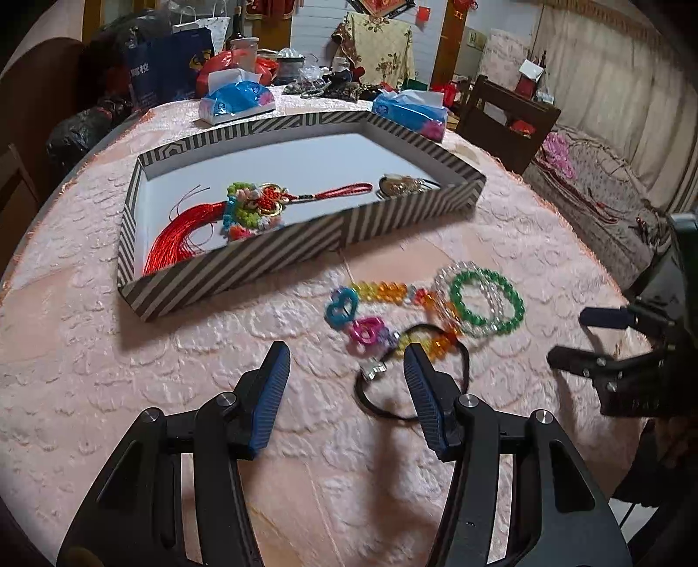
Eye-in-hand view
Width-wise, the blue heart comes in at 0.6 in.
The distance between the lens and the tray is 11.7 in.
The length of the blue heart is about 1.0 in.
